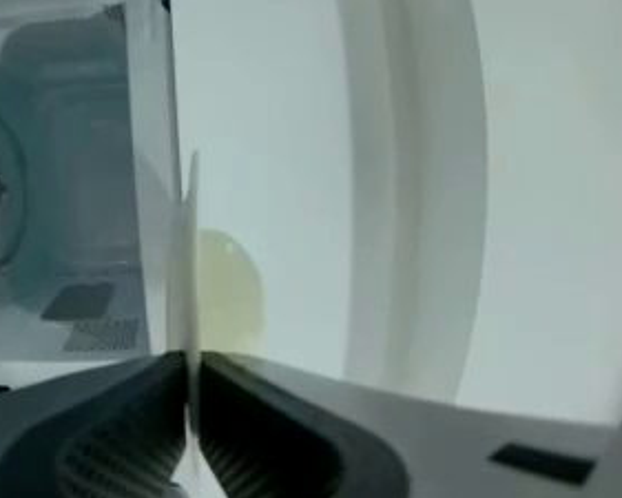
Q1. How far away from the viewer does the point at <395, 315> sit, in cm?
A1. That's 72.2 cm.

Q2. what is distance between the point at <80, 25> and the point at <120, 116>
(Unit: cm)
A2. Around 19.7 cm, point to point.

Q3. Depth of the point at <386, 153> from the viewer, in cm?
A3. Maybe 62.1 cm.

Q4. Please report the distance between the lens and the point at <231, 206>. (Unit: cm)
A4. The point at <231, 206> sits about 52.3 cm away.

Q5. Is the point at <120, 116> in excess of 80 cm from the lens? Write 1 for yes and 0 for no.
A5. 0

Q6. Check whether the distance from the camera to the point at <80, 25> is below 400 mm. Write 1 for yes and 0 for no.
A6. 1

